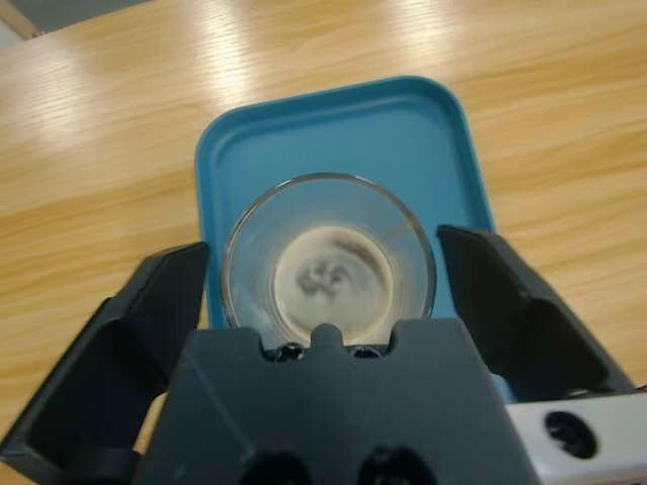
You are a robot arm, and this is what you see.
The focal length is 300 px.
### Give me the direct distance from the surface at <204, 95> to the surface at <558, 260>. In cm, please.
25.8 centimeters.

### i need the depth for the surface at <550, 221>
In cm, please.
18.0 centimeters.

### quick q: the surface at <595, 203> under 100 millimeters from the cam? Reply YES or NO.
NO.

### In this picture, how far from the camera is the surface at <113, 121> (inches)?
8.7 inches.

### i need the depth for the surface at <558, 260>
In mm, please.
176 millimeters.

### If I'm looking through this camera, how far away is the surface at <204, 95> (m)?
0.216 meters.

